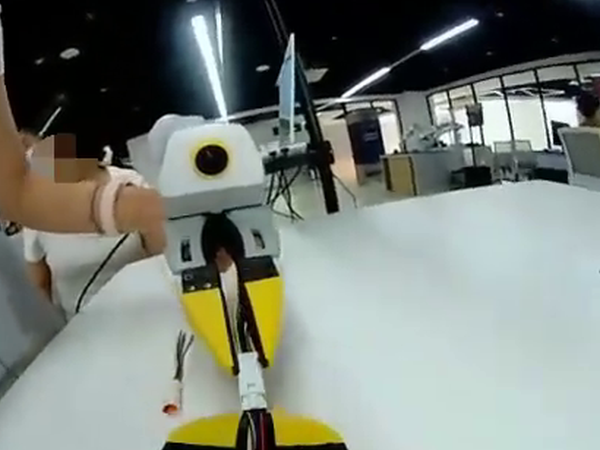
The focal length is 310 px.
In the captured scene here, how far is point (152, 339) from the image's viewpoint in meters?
0.24

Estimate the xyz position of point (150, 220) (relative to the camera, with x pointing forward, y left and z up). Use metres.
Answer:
(0.287, 0.150, 0.008)

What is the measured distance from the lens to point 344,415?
0.13 metres

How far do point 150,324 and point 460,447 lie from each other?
28.7 centimetres

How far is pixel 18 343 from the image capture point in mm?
212

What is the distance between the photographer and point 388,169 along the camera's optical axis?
17.169ft

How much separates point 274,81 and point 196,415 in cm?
578.4

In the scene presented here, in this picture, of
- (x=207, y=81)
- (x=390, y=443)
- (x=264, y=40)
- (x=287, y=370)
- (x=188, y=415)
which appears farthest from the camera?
(x=207, y=81)

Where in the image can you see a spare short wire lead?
[176,373]

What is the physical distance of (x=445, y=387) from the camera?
0.14 meters

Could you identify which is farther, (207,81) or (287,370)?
(207,81)

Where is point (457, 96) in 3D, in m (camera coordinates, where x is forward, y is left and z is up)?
(5.655, -3.440, 2.868)

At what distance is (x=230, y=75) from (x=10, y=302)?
5.07 meters

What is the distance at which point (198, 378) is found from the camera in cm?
17.9

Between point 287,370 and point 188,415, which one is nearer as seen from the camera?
point 188,415

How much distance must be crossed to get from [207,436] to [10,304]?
344 millimetres

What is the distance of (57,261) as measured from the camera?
0.58 meters

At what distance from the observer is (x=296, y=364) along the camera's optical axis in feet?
0.60
